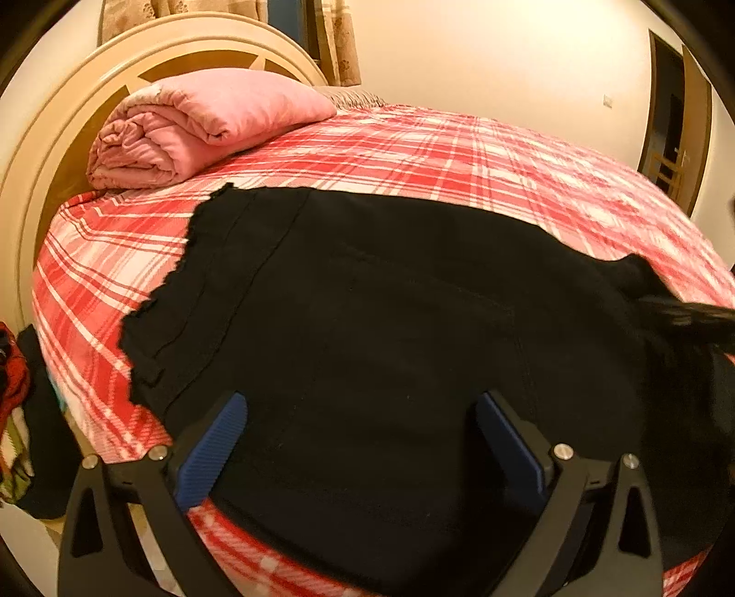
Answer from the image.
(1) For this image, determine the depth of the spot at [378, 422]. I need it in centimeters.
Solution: 10.1 cm, roughly.
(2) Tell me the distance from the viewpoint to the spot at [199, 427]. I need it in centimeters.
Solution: Its depth is about 7.7 cm.
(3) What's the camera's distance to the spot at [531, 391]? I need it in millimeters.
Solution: About 104 mm.
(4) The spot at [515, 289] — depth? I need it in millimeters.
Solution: The camera is 132 mm from the spot at [515, 289].
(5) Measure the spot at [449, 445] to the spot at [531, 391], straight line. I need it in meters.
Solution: Close to 0.046 m.
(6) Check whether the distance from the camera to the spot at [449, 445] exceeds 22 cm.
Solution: No.
